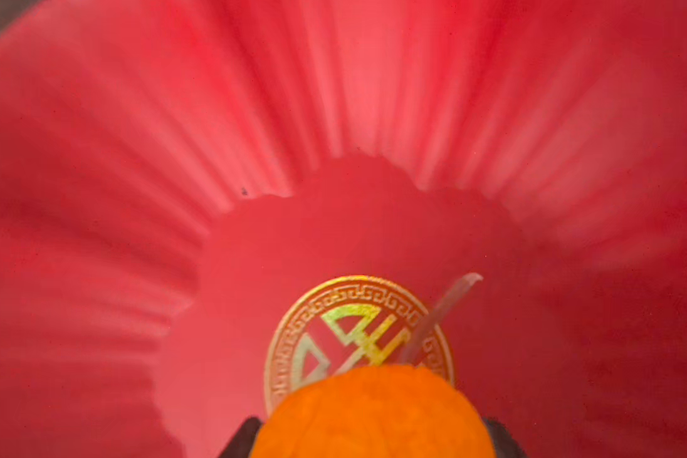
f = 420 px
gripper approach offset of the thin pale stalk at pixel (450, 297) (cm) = 4
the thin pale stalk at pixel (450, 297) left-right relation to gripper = right
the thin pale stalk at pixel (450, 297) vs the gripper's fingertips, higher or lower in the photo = higher
